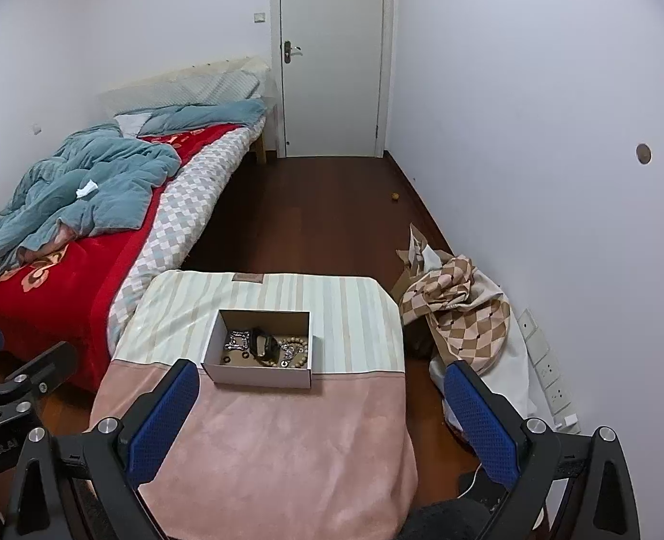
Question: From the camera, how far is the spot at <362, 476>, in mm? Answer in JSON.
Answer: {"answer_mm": 369}

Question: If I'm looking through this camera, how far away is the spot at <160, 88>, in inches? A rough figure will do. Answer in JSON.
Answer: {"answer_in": 70}

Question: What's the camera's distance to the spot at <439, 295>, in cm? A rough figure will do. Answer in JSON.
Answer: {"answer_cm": 90}

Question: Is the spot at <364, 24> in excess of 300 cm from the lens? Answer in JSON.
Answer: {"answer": false}

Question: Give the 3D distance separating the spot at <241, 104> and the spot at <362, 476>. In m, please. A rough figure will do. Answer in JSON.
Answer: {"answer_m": 2.16}

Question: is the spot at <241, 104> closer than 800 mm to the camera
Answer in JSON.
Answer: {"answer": false}

